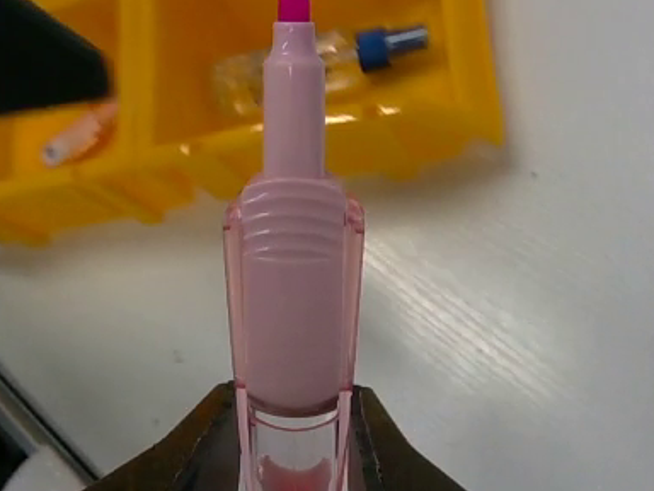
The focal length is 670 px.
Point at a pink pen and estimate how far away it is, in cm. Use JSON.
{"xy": [295, 229], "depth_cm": 12.0}
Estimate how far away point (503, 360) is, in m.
0.332
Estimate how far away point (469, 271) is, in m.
0.347
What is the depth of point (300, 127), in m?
0.116
